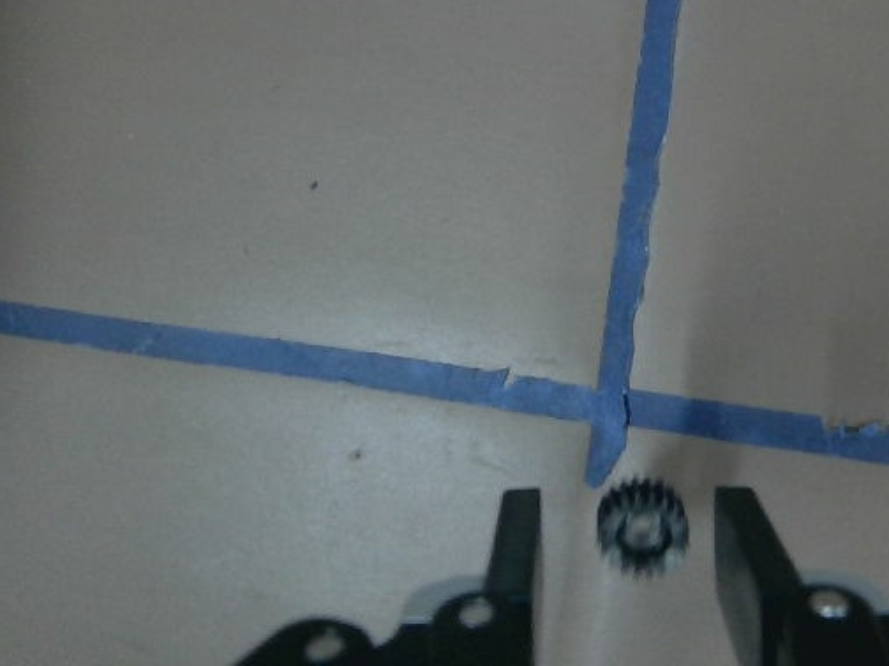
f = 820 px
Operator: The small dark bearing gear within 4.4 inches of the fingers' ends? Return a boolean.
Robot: true
